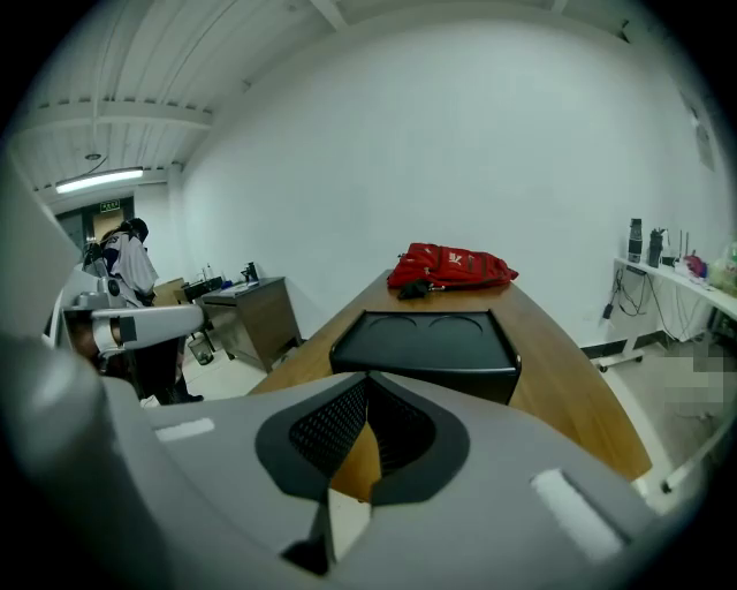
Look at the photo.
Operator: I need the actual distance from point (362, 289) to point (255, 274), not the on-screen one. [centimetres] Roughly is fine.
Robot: Estimated: 112 centimetres.
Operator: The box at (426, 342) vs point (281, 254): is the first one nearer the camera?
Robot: Yes.
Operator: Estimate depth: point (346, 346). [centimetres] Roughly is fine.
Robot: 25 centimetres.
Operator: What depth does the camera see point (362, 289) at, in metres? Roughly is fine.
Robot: It's about 1.18 metres away.
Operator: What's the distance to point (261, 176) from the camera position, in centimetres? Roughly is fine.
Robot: About 116 centimetres.
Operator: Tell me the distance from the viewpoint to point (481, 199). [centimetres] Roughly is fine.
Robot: Looks like 75 centimetres.
